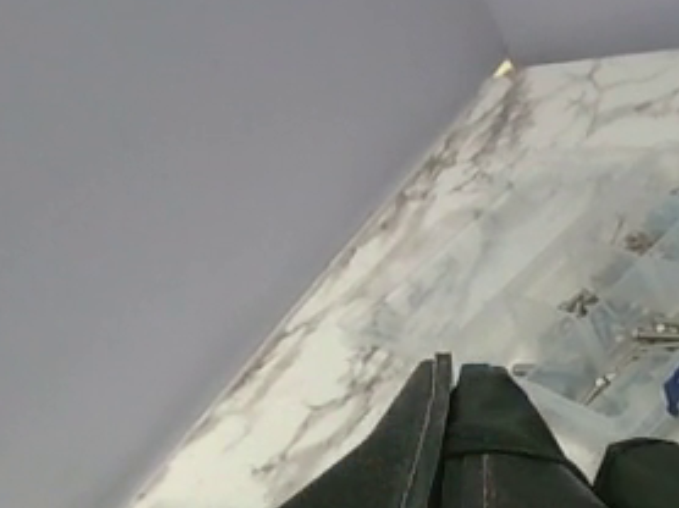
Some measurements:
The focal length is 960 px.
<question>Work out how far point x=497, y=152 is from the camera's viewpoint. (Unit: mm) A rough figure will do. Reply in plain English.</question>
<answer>Roughly 759 millimeters.</answer>
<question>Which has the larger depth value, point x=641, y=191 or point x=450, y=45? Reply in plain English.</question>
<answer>Point x=450, y=45 sits farther back.</answer>
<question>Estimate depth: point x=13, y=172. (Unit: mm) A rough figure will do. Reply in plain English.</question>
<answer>Roughly 588 millimeters.</answer>
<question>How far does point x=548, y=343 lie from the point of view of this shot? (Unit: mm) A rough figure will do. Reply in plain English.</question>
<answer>Approximately 527 millimeters.</answer>
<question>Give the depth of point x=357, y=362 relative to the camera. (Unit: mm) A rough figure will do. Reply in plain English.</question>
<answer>Point x=357, y=362 sits about 620 millimeters away.</answer>
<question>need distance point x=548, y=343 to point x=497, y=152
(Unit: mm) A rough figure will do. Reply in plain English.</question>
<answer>Somewhere around 266 millimeters.</answer>
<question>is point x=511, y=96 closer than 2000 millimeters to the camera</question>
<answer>yep</answer>
